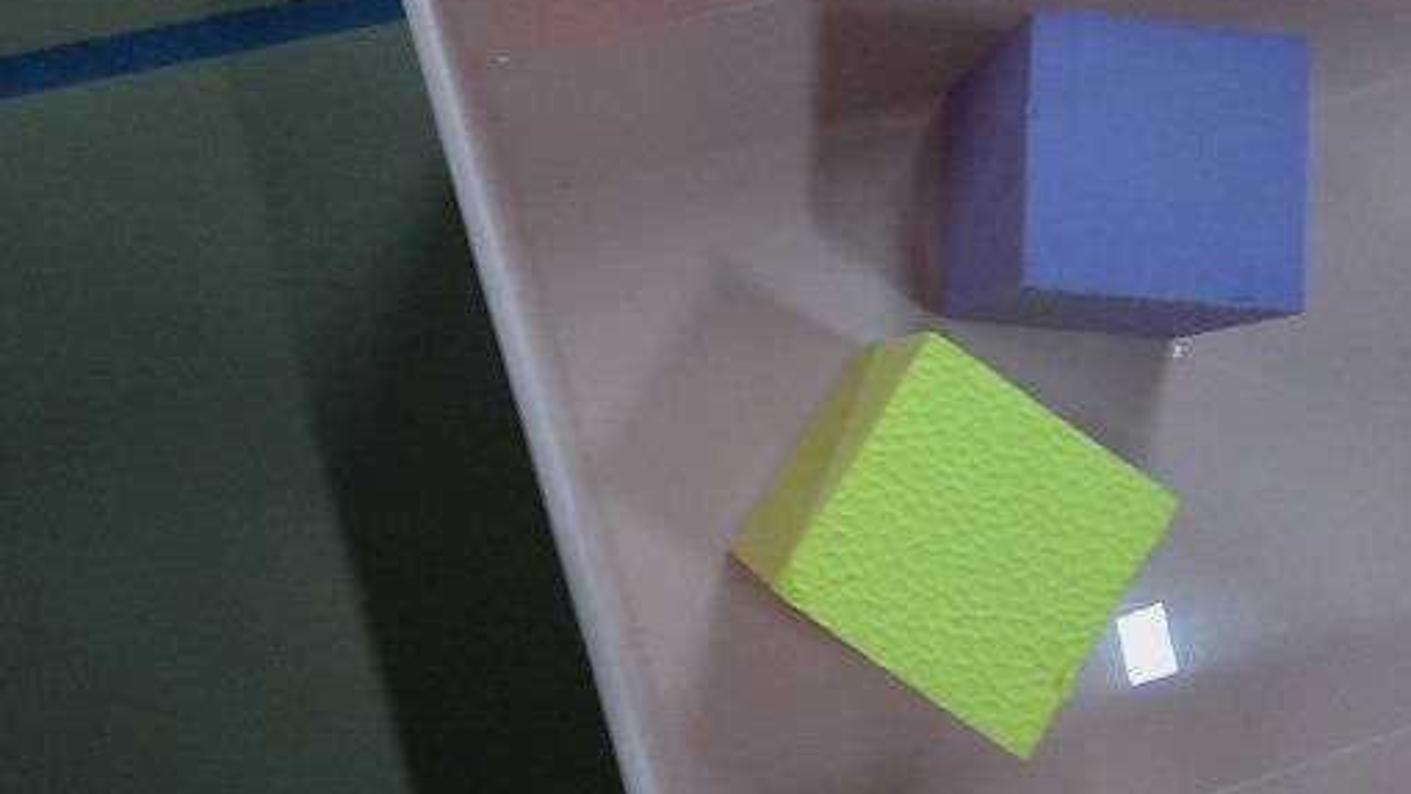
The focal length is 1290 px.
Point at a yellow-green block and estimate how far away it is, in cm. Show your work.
Pixel: (944, 518)
Edge pixels: (873, 660), (1042, 407)
Size in pixels = √((1042 − 873)² + (660 − 407)²) = 304 px
True size ≈ 6.1 cm
Depth = focal length × true size / size in pixels = 1290 × 6.1 / 304 = 25.9 cm
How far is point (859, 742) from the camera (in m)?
0.31
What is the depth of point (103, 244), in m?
0.31
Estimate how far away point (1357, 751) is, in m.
0.32
